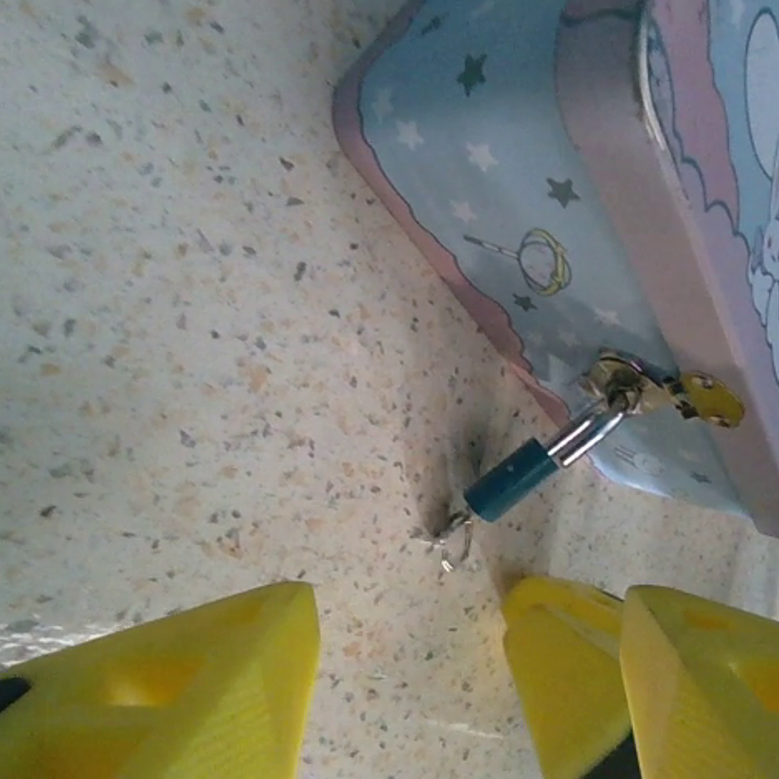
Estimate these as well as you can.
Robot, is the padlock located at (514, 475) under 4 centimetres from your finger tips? Nope
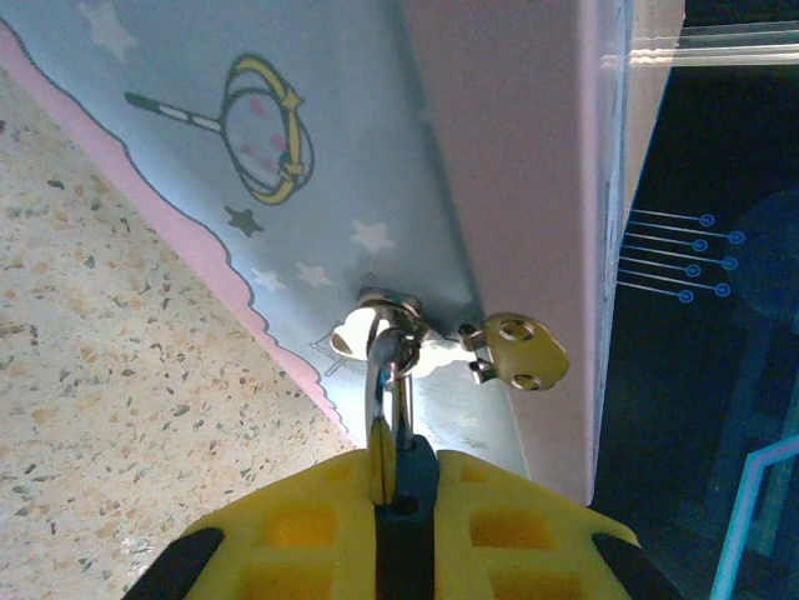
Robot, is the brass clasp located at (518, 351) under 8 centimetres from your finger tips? Yep
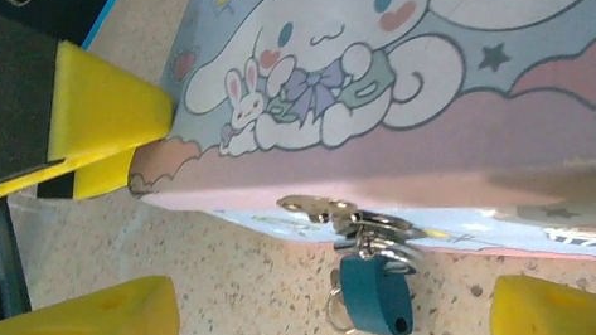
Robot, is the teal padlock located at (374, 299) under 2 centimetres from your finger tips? Nope
